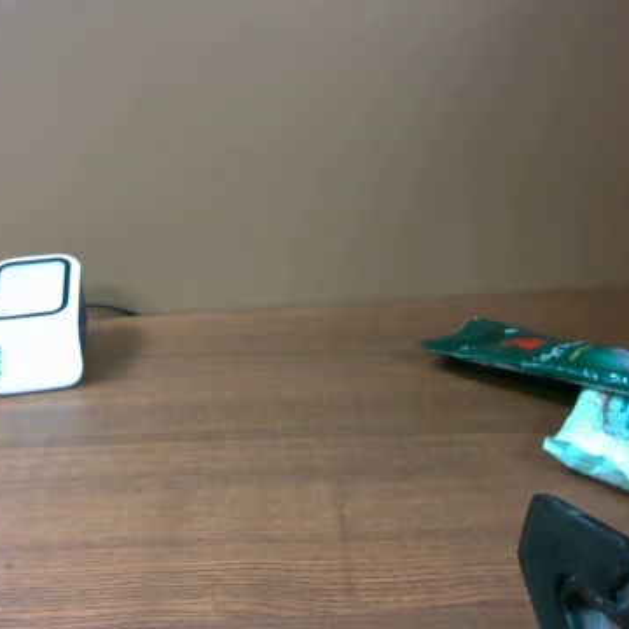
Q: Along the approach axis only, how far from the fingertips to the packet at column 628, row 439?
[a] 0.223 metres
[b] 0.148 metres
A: a
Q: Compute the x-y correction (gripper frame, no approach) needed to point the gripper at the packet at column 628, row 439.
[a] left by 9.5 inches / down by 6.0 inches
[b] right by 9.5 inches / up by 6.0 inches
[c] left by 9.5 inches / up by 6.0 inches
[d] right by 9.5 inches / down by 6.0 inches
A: d
